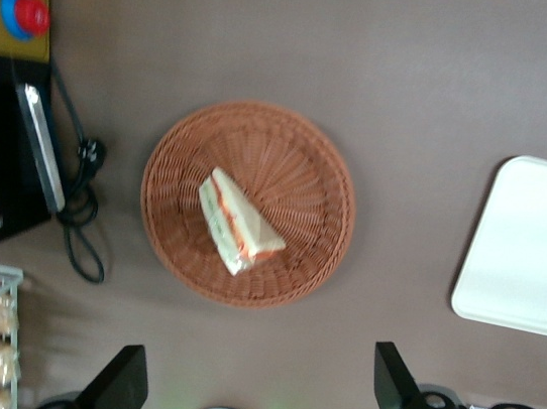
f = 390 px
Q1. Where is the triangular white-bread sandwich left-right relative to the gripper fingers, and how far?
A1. left 6.8 centimeters

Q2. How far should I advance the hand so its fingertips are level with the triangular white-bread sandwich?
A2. about 32.0 centimeters

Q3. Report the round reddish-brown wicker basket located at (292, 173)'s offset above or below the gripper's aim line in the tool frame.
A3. up 5.0 centimeters

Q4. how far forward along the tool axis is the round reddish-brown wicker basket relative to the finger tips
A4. about 40.6 centimeters

